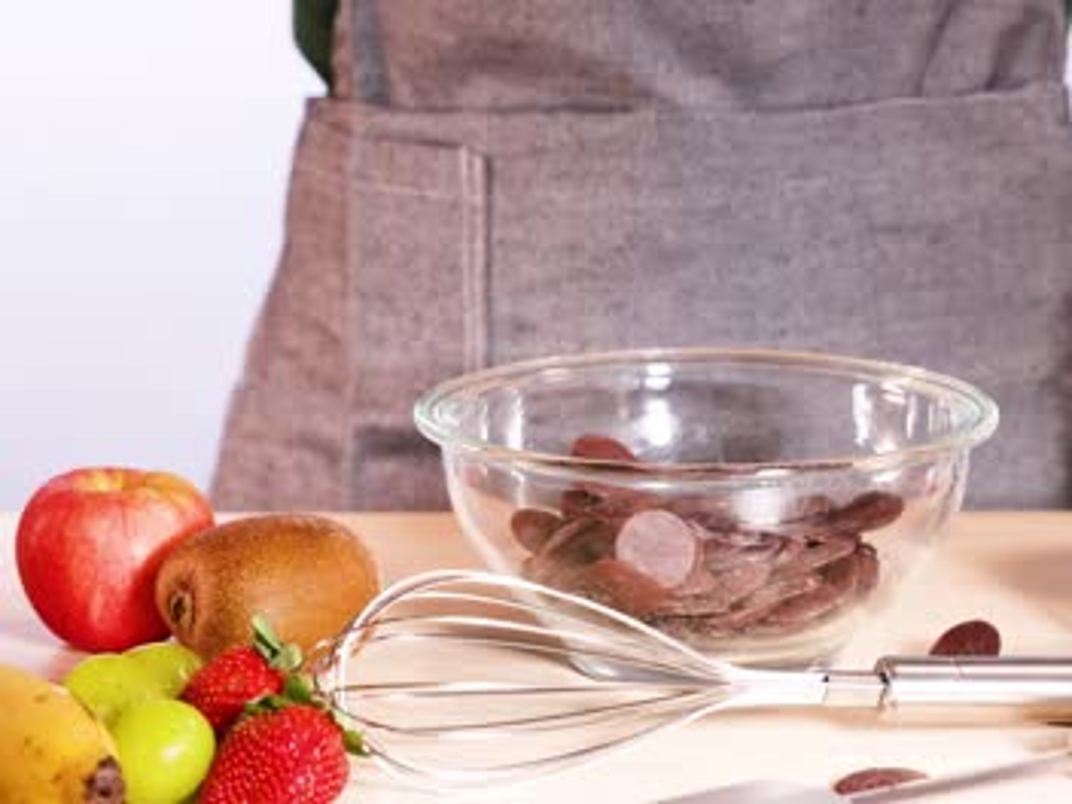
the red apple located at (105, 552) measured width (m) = 0.06
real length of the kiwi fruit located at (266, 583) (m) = 0.07
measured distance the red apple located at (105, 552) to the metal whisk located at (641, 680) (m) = 0.18
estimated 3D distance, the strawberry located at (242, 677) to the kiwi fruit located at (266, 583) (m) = 0.08
